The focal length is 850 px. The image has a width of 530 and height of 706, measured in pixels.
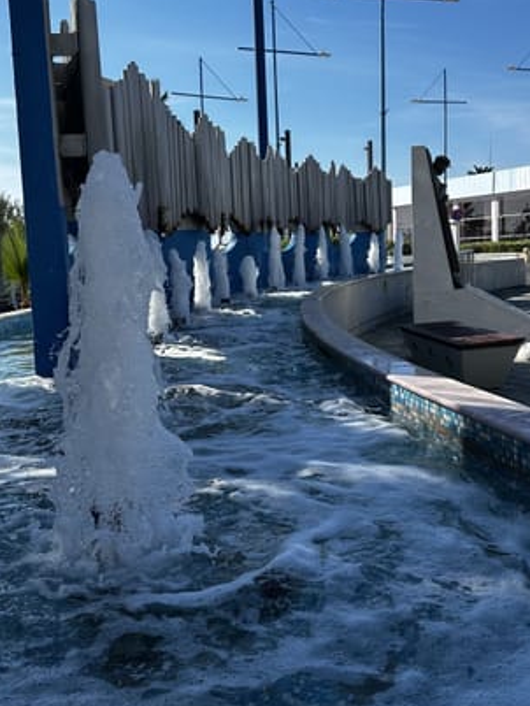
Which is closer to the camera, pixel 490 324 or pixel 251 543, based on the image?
pixel 251 543

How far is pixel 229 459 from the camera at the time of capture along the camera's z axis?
5149mm

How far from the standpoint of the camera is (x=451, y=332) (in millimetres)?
7501

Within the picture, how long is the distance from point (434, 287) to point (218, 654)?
7.45 m

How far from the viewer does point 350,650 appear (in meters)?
2.83

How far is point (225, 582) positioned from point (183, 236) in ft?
37.7

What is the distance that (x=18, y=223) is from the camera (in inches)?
598

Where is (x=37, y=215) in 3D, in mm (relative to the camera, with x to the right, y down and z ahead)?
(-1692, -1027, 6266)

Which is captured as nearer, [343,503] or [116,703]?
[116,703]

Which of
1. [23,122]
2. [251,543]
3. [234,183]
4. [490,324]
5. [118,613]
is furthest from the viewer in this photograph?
[234,183]

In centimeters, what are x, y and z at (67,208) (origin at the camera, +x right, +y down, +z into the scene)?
(-158, -116, 672)

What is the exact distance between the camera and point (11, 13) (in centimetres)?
577

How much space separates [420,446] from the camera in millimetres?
5177

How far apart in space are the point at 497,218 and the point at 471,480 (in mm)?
43030

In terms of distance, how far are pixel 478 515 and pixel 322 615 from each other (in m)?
1.24

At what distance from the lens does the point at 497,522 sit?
3.91 m

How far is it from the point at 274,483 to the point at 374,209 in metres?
19.7

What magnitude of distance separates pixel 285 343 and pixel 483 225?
41369mm

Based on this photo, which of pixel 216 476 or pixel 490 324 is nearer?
pixel 216 476

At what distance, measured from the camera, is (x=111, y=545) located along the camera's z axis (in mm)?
3555

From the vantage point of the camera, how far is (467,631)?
2929mm

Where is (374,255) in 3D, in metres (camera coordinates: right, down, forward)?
(3.16, -2.81, 24.31)

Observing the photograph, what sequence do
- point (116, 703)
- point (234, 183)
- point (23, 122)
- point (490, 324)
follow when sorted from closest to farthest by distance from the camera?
point (116, 703) < point (23, 122) < point (490, 324) < point (234, 183)
